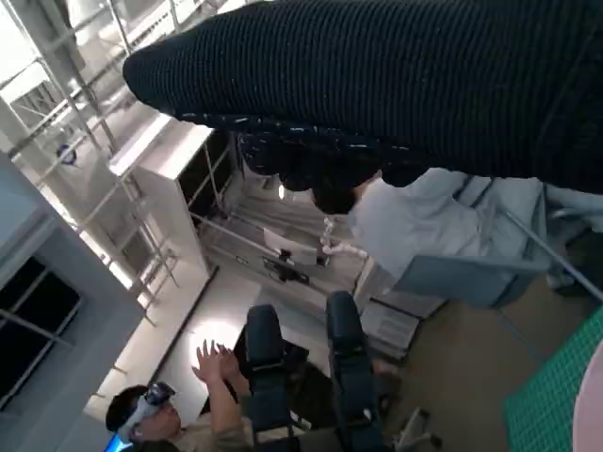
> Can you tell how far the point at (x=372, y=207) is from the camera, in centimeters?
135.1 centimeters, roughly.
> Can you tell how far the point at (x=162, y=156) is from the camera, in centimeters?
319.2 centimeters, roughly.
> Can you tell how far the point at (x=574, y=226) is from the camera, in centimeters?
175.4 centimeters, roughly.
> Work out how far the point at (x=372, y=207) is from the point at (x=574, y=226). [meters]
1.096 meters or so.
